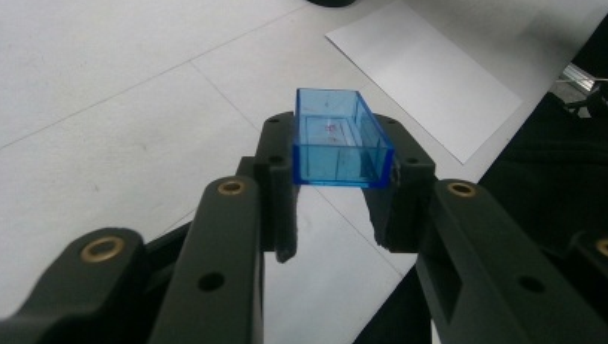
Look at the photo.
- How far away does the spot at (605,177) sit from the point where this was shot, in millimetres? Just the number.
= 235
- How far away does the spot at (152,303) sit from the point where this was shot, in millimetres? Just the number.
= 64
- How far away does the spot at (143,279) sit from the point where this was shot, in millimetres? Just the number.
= 63
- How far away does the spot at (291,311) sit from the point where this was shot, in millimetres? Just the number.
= 164
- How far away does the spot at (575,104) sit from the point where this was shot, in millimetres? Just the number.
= 1031
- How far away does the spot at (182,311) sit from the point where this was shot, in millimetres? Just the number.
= 48
